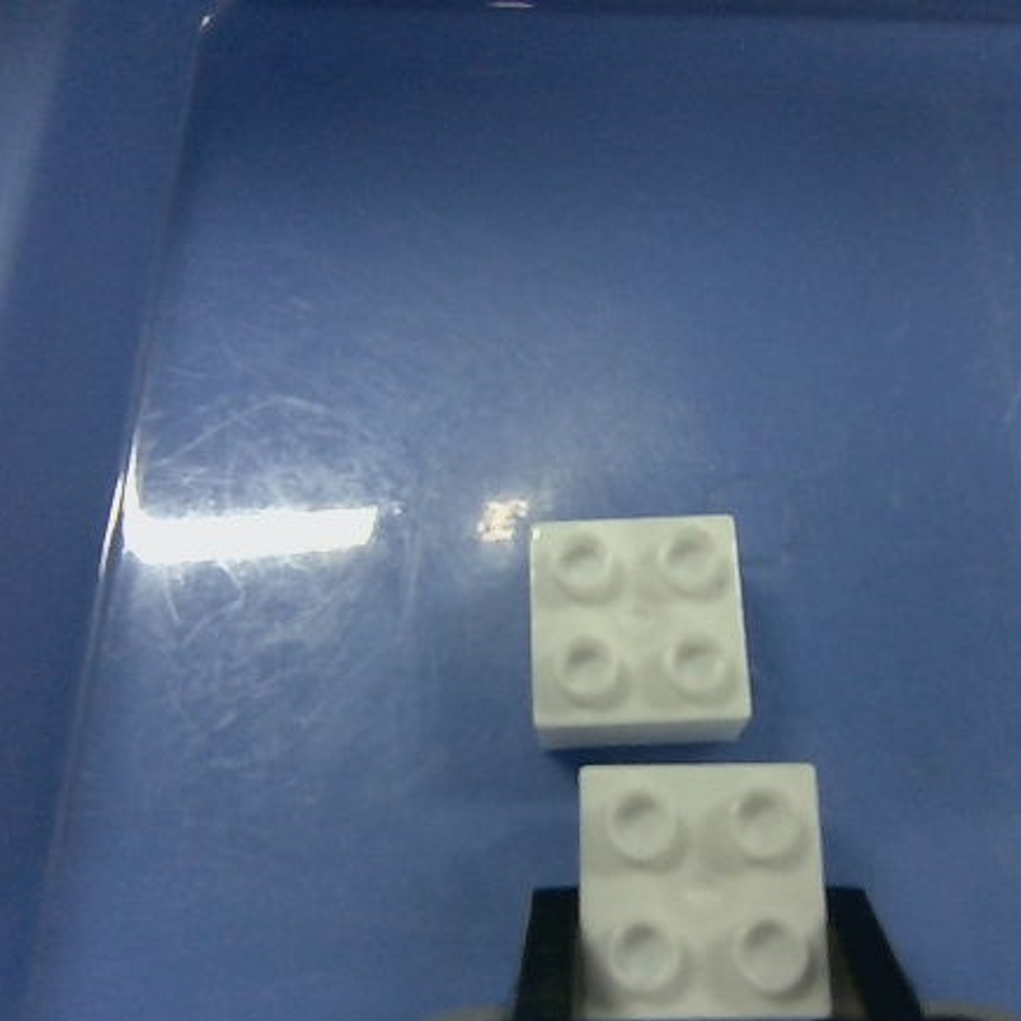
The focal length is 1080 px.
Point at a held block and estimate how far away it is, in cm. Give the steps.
Position in the image: (702, 893)
Opposite edges: (702, 766), (706, 1019)
Apparent size = √((706 - 702)² + (1019 - 766)²) = 253 px
True size ≈ 3.2 cm
Depth = focal length × true size / apparent size = 1080 × 3.2 / 253 = 13.7 cm
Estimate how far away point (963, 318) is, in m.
0.203
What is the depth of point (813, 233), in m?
0.208
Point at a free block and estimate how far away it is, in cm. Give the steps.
Position in the image: (639, 632)
Opposite edges: (531, 626), (742, 626)
Apparent size = 742 - 531 = 211 px
True size ≈ 3.1 cm
Depth = focal length × true size / apparent size = 1080 × 3.1 / 211 = 15.9 cm
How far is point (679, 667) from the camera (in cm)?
15.8
